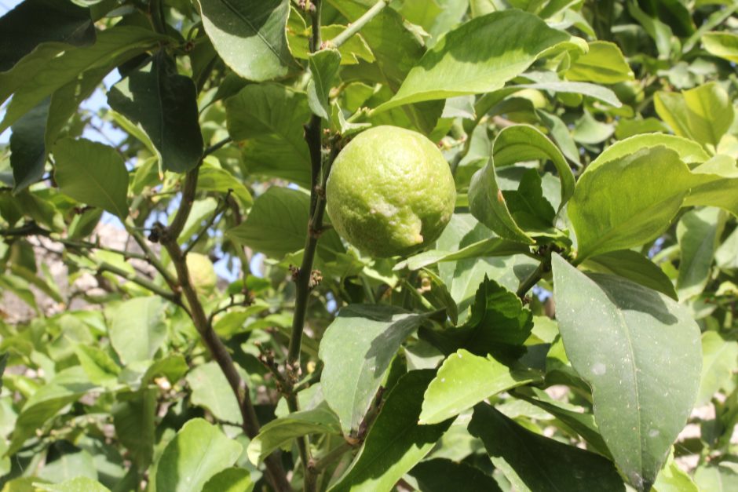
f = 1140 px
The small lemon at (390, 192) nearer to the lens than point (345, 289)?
yes
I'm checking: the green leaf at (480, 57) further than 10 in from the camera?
yes
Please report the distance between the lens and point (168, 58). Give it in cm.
62.4 cm
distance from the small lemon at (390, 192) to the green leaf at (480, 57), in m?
0.085 m
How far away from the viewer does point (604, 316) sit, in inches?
19.6 in
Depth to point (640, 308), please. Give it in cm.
50.6 cm
